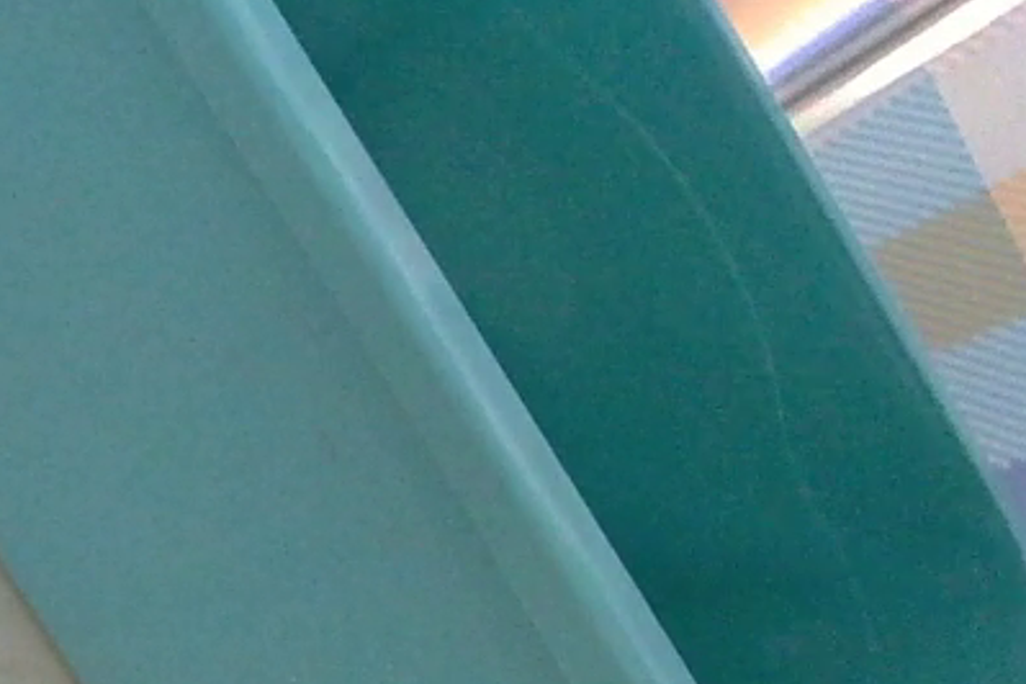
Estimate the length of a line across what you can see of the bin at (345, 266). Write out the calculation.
Physical size ~ 25.8 cm
Opposite edges: (51, 636), (814, 178)
Size in pixels = sqrt((814 - 51)**2 + (636 - 178)**2) = 890 px
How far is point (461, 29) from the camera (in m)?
0.347
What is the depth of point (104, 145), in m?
0.178
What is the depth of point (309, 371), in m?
0.166
